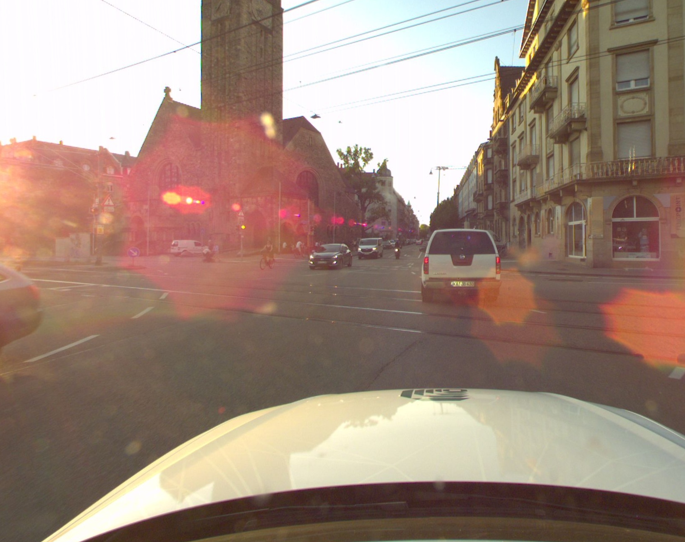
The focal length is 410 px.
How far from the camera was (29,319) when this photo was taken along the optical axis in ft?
21.5

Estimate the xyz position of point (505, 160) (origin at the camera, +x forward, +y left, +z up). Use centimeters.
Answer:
(4419, -1903, 1274)

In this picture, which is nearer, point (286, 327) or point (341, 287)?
point (286, 327)

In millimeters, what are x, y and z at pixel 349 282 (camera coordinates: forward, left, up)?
(15509, -356, -406)

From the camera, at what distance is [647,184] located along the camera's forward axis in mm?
17648

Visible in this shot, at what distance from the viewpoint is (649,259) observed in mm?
18119

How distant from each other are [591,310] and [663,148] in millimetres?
15617

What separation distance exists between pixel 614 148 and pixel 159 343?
2159 centimetres

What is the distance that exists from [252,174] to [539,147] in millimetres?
35217

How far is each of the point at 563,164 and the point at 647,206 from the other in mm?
6939

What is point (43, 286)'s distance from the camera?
6833 mm

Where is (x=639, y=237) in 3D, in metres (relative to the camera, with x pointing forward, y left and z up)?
(18.34, -15.26, 1.59)

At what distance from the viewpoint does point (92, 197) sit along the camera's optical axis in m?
63.3

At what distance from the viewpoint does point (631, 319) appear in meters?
6.83

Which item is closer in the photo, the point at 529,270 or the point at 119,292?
the point at 119,292

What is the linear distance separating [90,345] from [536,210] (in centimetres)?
3091

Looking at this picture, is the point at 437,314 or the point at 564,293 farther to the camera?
the point at 564,293

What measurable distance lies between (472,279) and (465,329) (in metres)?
2.00

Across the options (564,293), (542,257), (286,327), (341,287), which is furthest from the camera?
(542,257)

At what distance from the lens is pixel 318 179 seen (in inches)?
2591

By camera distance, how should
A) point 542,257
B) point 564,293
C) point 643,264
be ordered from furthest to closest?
point 542,257 > point 643,264 > point 564,293

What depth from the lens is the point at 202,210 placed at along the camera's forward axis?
5556 centimetres

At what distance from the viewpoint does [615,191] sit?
61.0 ft
